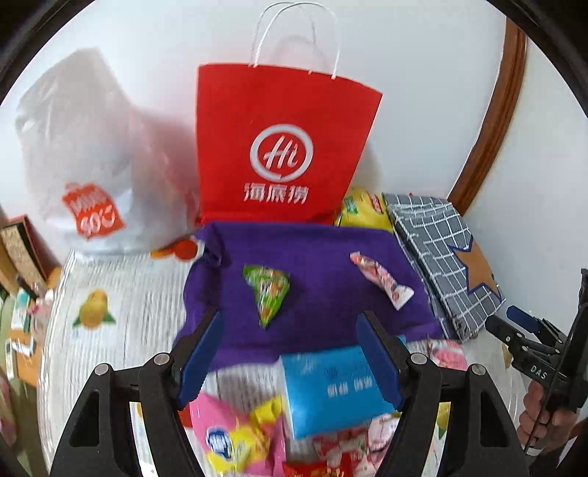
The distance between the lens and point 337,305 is 314mm.
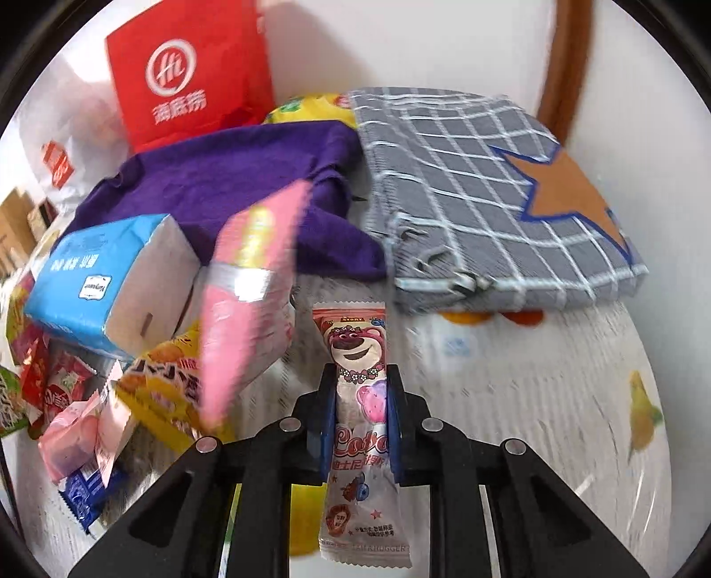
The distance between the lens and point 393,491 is 77mm.
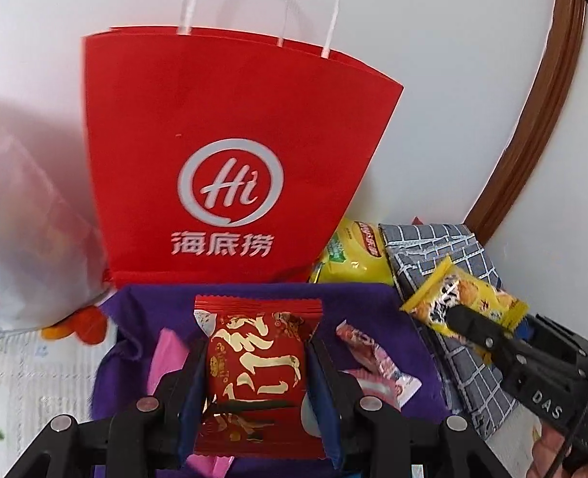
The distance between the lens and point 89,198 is 293mm.
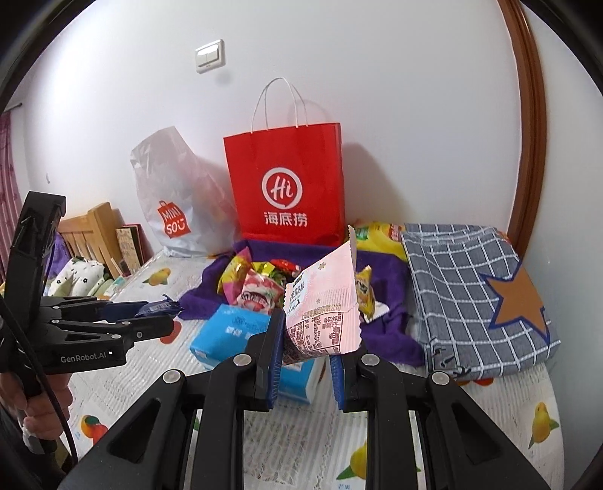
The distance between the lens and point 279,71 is 406mm.
